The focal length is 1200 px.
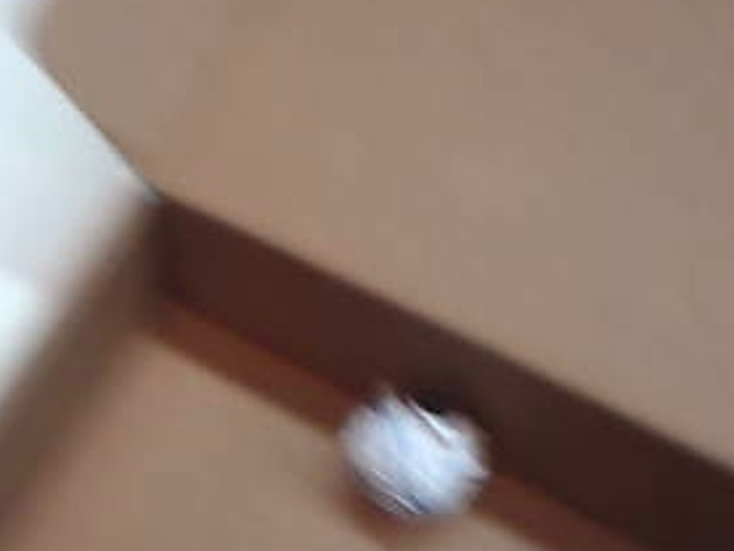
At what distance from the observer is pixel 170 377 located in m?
0.38

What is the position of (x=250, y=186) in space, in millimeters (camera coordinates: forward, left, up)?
(340, 33, 25)

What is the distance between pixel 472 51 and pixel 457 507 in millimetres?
132

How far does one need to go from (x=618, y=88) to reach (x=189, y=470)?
0.17m

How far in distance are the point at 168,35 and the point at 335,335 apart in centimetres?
10.0

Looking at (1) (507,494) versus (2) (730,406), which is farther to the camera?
(1) (507,494)

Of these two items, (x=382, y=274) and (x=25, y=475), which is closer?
(x=382, y=274)

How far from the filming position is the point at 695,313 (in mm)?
321

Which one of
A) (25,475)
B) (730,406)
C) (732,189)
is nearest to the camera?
(730,406)

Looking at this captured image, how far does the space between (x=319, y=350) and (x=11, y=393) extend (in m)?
0.09

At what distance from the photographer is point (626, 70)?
346 millimetres

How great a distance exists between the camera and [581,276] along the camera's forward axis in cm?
32.6

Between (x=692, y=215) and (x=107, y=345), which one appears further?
(x=107, y=345)

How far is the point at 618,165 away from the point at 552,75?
3.2 centimetres

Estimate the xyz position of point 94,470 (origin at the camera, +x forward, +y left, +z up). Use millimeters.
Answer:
(362, 84, -60)

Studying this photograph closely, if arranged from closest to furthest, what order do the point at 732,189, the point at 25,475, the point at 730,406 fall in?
1. the point at 730,406
2. the point at 732,189
3. the point at 25,475

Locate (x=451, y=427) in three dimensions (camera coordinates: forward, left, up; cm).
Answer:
(34.3, -2.4, -4.3)

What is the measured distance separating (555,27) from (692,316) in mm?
91

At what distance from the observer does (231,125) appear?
0.35 m

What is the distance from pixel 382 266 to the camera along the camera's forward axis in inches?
12.95

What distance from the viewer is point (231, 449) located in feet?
1.20

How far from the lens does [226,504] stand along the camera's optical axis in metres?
0.36

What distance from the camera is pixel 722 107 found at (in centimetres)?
34.0
